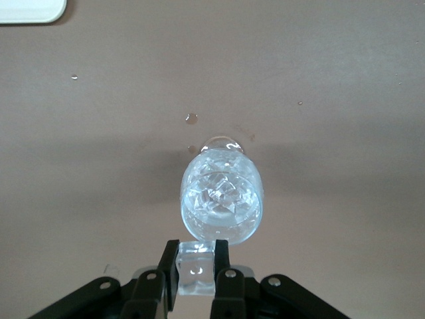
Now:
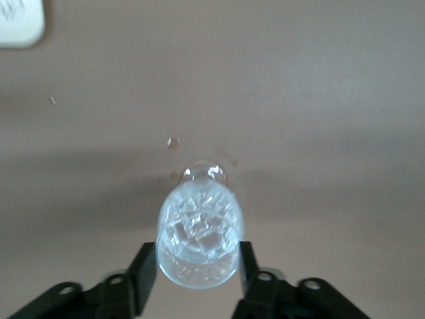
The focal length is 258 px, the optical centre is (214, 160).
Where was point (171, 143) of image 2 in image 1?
[190, 119]
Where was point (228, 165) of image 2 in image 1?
[245, 140]
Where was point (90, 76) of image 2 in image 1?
[111, 53]
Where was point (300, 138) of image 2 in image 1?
[318, 112]
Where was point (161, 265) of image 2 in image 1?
[185, 225]
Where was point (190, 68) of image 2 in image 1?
[209, 43]
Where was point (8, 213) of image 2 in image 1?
[39, 186]
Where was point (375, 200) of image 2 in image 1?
[393, 175]
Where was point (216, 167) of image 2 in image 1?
[234, 142]
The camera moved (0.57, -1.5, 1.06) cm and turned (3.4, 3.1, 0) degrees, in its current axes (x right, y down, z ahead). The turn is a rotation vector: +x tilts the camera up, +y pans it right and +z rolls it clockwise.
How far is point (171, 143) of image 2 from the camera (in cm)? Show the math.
In image 1: (190, 119)
Lens distortion: small
Without the rotation = (190, 119) rotated by (-3.4, -3.1, 0) degrees = (176, 134)
Parallax in y = 134 - 143 = -9 px, too small to triangulate
Depth ≈ 36.9 cm
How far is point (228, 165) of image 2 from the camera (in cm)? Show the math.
In image 1: (245, 140)
Lens distortion: small
Without the rotation = (245, 140) rotated by (-3.4, -3.1, 0) degrees = (231, 155)
Parallax in y = 155 - 165 = -10 px
Pixels from centre = 155 - 160 = -5 px
Depth = (focal length × move down - pixels from centre × move ahead) / parallax = (258 × (-1.5) - (-5) × 1.06) / (-10) = (-387 - (-5.3)) / (-10) = -381.7 / (-10) = 38.2 cm
